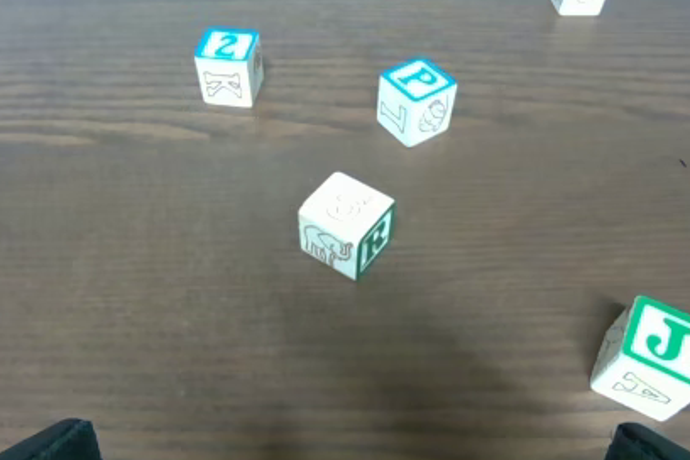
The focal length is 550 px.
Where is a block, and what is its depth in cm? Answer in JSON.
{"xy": [657, 354], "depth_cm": 19.3}
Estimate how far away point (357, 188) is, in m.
0.236
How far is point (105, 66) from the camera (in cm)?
33.2
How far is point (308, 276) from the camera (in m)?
0.245
